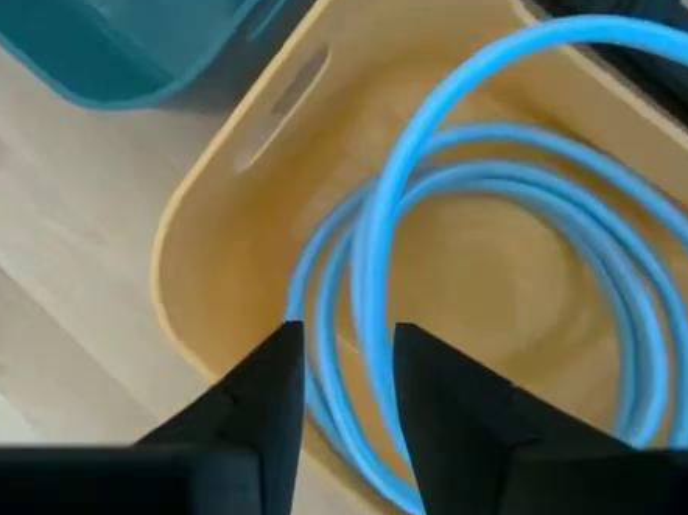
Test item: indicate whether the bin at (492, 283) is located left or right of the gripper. Should be right.
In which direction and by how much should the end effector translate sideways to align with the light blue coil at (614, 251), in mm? I'd say 107 mm to the right.
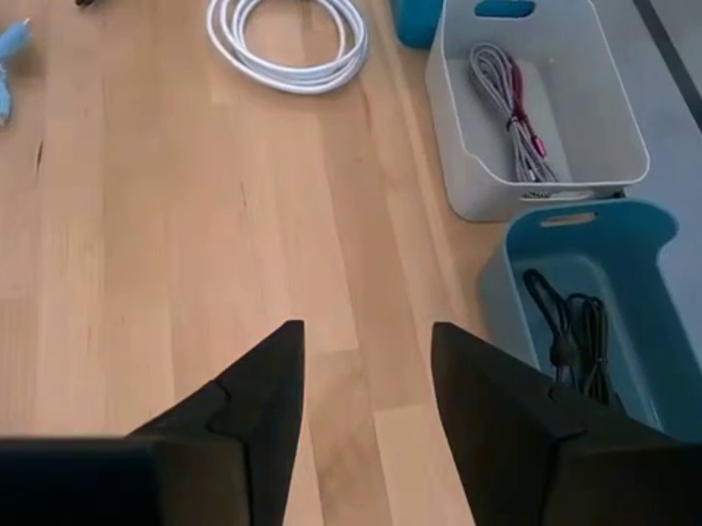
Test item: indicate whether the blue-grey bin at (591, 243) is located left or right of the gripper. Should be right.
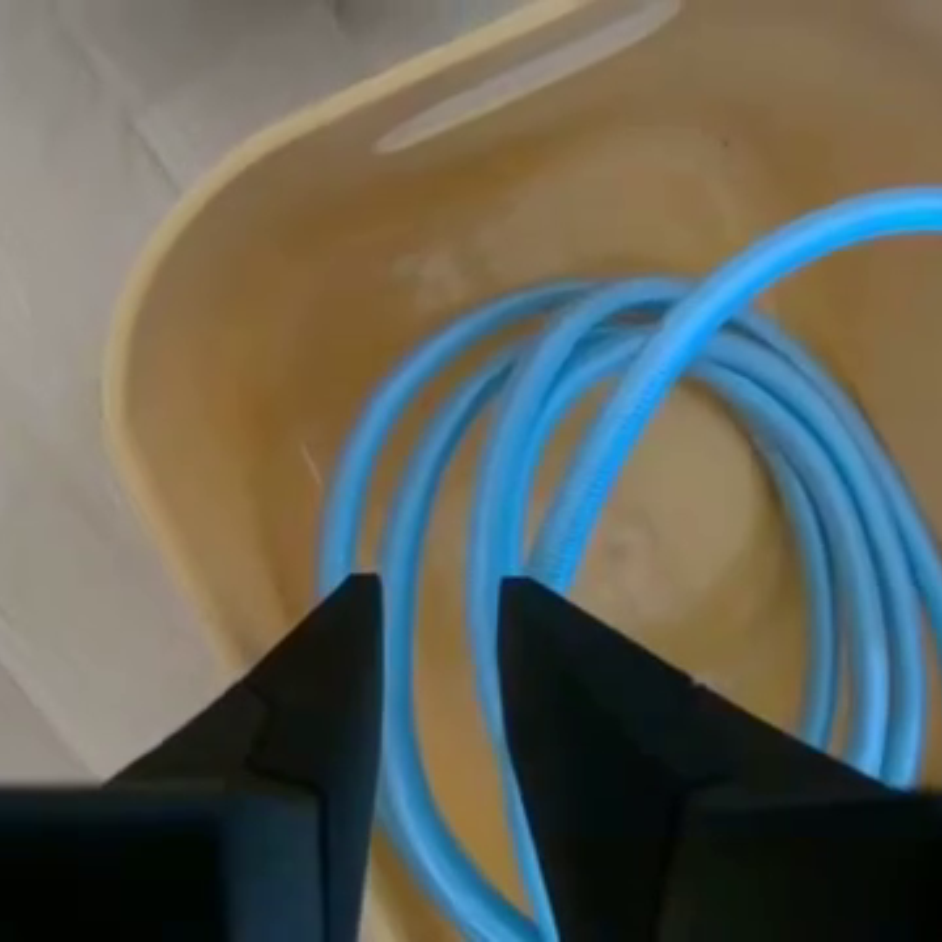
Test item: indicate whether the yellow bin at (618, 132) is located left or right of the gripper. Should be right.
